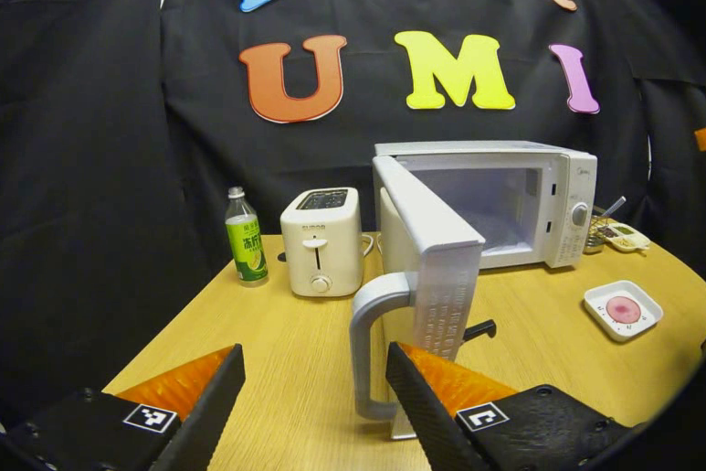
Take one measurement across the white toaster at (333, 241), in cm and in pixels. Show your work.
Real size ≈ 11.8 cm
Opposite edges: (284, 246), (361, 239)
Apparent size = √((361 - 284)² + (246 - 239)²) = 77 px
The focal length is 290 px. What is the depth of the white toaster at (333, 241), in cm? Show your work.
Distance from the camera = focal length × real size / apparent size = 290 × 11.8 / 77 = 44.4 cm
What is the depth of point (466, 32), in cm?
63.2
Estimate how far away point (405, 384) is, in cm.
10.9
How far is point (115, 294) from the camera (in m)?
0.603
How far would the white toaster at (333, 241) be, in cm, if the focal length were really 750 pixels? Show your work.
Distance from the camera = focal length × real size / apparent size = 750 × 11.8 / 77 = 114.9 cm
